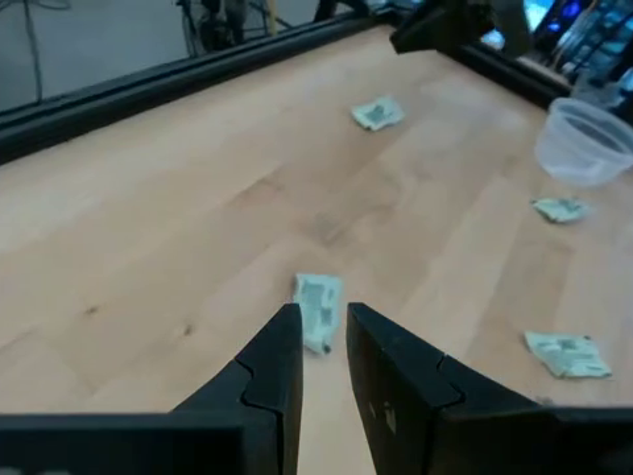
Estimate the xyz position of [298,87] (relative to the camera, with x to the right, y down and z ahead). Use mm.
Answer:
(-19, -155, 444)

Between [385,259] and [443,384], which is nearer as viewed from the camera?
[443,384]

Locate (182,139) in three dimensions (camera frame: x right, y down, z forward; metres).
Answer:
(-0.106, -0.078, 0.331)

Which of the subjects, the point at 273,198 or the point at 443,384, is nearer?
the point at 443,384

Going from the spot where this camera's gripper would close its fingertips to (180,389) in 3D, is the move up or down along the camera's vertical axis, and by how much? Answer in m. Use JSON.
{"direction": "down", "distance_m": 0.054}

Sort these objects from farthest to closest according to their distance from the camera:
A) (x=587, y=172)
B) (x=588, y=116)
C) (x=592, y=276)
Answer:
(x=588, y=116), (x=587, y=172), (x=592, y=276)

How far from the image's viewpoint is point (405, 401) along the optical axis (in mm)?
69

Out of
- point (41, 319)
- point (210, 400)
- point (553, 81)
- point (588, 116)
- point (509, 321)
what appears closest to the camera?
point (210, 400)

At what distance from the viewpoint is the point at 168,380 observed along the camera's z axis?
205 millimetres

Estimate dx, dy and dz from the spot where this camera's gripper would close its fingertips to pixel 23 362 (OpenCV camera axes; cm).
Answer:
(-13.8, 3.8, 7.8)

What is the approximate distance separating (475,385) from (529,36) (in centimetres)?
37.5

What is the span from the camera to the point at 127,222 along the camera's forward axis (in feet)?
0.853

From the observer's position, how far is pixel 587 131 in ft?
1.705

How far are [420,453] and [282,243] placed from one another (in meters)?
0.231

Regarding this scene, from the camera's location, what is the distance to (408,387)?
6.8cm

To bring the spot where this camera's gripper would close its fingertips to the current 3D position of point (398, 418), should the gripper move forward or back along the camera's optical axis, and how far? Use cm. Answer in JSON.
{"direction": "back", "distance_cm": 3.7}

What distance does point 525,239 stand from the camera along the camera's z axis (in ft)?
1.265

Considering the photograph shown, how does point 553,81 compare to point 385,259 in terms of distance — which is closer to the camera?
point 385,259

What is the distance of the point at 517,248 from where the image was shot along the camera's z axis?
1.223 ft

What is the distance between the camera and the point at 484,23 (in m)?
0.395

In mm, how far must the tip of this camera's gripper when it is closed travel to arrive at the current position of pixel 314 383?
134

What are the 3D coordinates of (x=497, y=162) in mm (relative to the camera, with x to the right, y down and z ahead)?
(189, -78, 465)

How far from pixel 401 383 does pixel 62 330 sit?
0.641 ft

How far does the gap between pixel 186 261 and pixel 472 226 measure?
243mm

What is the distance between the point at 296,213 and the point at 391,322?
0.744 feet

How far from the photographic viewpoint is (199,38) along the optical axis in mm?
1686

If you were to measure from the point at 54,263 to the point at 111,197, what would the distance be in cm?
6.1
